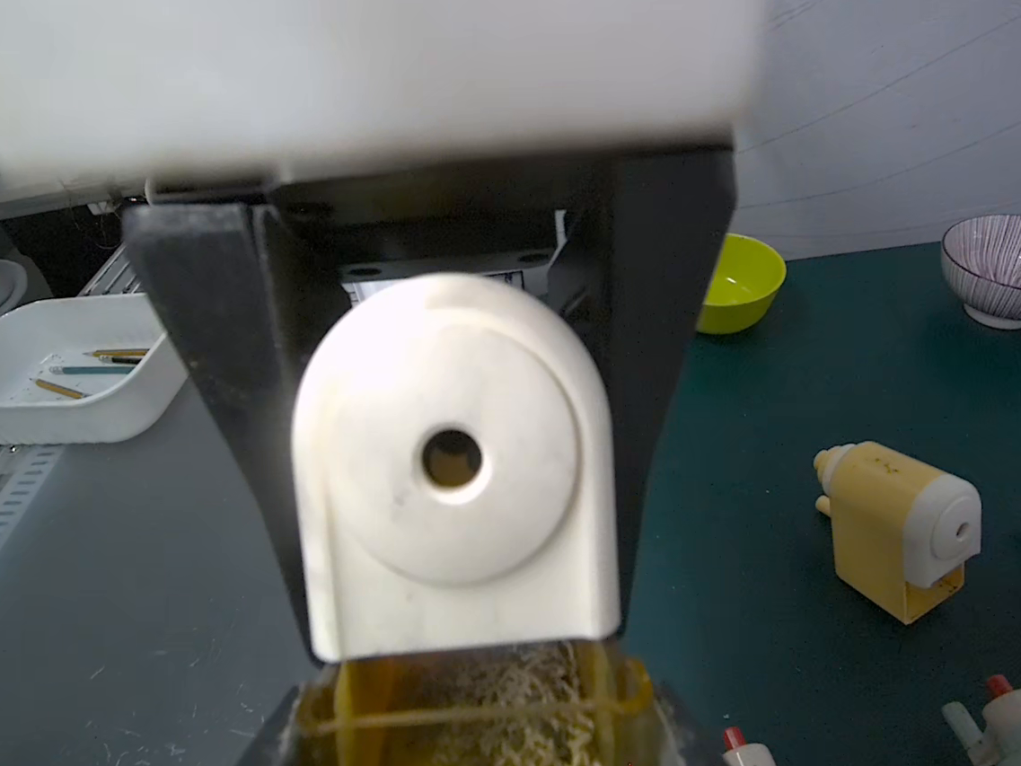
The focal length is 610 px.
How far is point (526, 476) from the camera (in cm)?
6.7
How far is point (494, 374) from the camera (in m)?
0.065
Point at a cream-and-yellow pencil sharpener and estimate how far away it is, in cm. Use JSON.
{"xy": [903, 513], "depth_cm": 33.0}
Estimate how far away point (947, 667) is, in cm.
35.2
